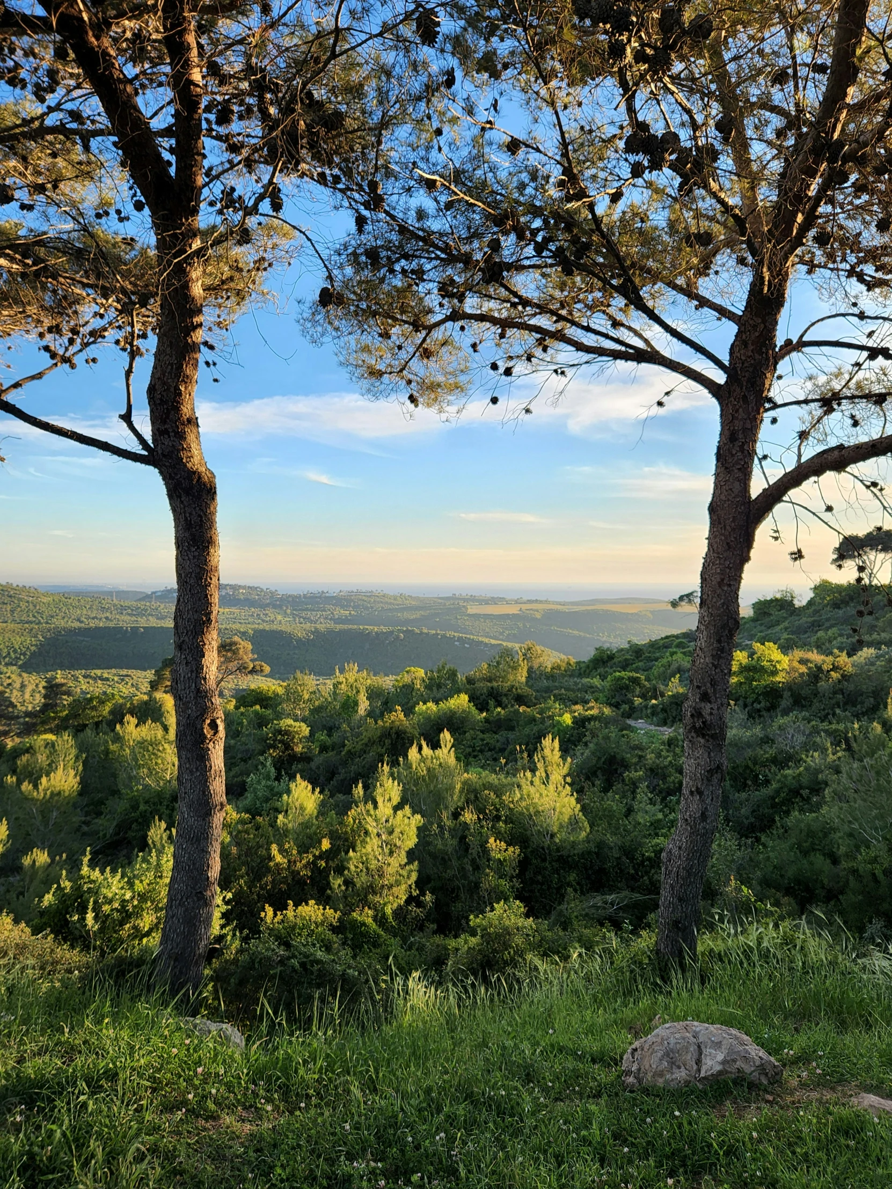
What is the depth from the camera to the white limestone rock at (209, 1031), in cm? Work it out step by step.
Edges: (181, 1019), (245, 1042)
Physical size across the view ≈ 38.3 cm
Size in pixels = √((245 - 181)² + (1042 - 1019)²) = 68 px
Focal length ≈ 600 px
Distance = focal length · physical size / size in pixels = 600 · 38.3 / 68 = 337.9 cm
